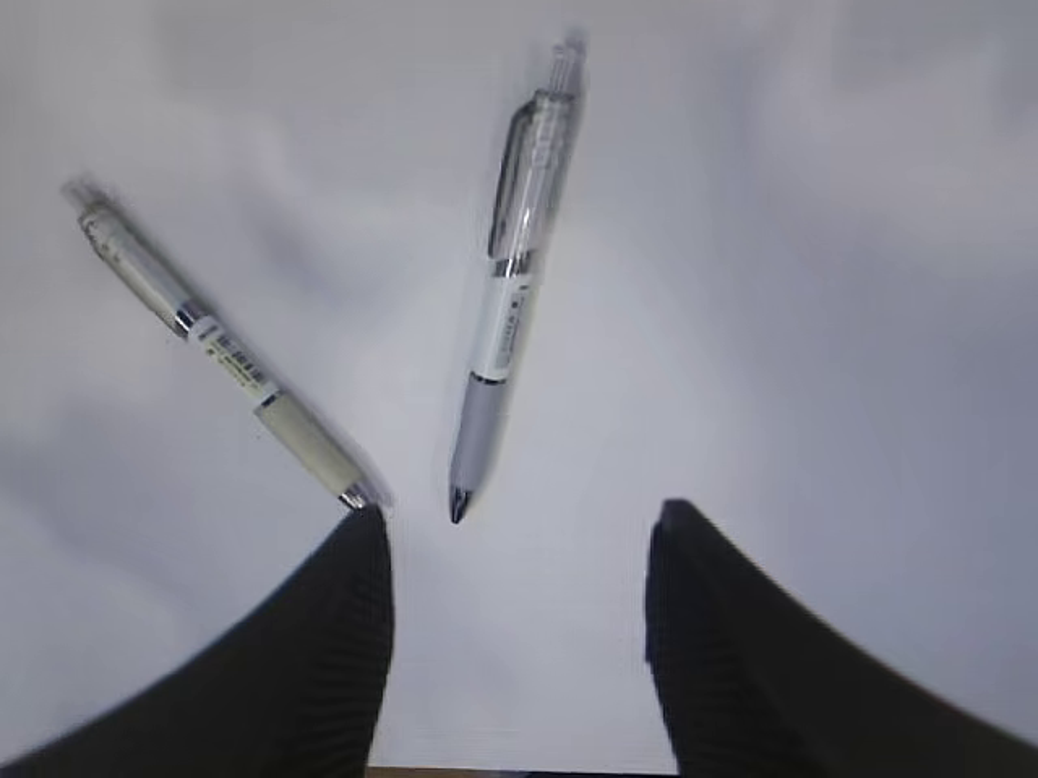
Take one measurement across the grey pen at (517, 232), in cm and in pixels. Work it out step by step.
Real span ≈ 14.4 cm
Opposite edges: (449, 505), (566, 40)
Span in the image = √((566 − 449)² + (505 − 40)²) = 479 px
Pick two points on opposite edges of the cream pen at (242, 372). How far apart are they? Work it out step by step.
Real span ≈ 14.7 cm
Opposite edges: (67, 187), (368, 504)
Span in the image = √((368 − 67)² + (504 − 187)²) = 437 px
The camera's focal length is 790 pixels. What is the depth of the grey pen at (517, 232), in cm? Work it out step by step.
Distance from the camera = focal length × real span / span in the image = 790 × 14.4 / 479 = 23.7 cm
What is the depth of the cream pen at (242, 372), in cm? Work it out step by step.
Distance from the camera = focal length × real span / span in the image = 790 × 14.7 / 437 = 26.6 cm
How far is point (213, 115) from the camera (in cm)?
24.5
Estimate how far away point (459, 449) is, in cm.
25.0
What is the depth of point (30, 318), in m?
0.292
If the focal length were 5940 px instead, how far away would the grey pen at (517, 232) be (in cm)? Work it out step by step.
Distance from the camera = focal length × real span / span in the image = 5940 × 14.4 / 479 = 178.6 cm
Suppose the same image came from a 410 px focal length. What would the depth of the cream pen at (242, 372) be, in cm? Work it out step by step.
Distance from the camera = focal length × real span / span in the image = 410 × 14.7 / 437 = 13.8 cm
